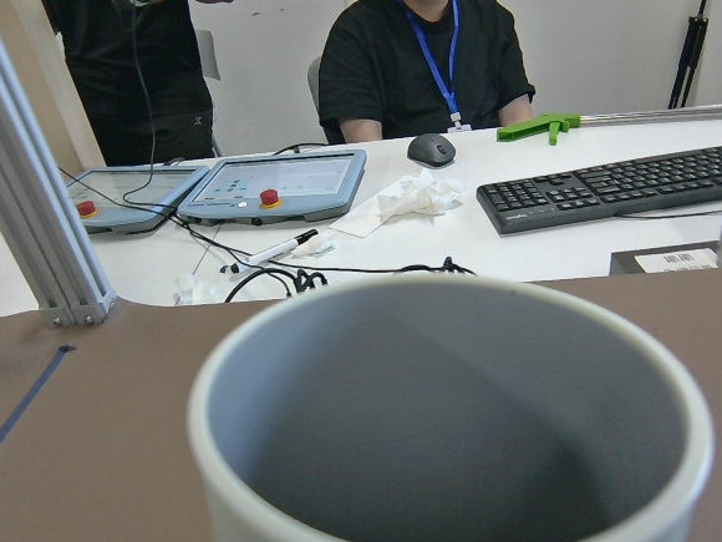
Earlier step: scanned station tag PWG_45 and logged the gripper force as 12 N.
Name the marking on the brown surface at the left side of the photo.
A dark blue stripe
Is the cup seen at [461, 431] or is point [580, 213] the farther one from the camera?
Point [580, 213].
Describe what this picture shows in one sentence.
A large, empty, pale round container sits on a brown surface in front of a white table with a keyboard, a mouse, two tablet-like control panels and cables, with two people in black behind it.
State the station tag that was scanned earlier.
PWG_45
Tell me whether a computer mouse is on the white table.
Yes, it is.
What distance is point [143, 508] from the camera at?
15.2 inches.
